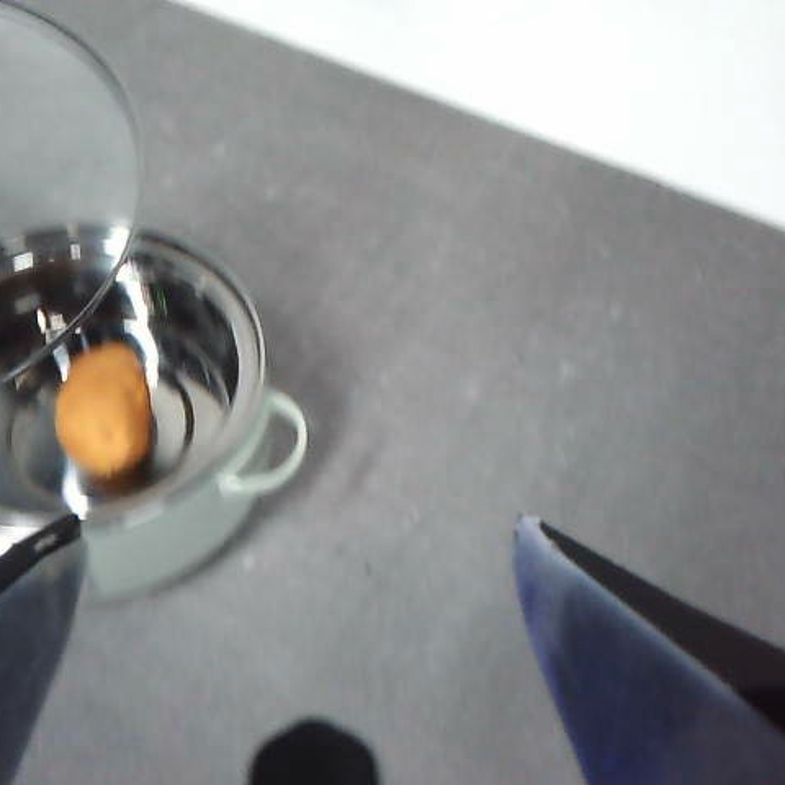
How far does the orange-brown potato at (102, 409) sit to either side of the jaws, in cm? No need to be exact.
13 centimetres left
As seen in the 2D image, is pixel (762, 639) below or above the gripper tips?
below
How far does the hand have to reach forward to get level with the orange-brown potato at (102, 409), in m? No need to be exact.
~0.32 metres
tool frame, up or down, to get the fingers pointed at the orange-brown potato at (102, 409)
down
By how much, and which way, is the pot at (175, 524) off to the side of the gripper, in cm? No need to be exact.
7 centimetres left
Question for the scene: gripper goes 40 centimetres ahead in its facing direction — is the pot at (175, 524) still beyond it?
no
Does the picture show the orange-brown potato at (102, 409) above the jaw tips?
yes
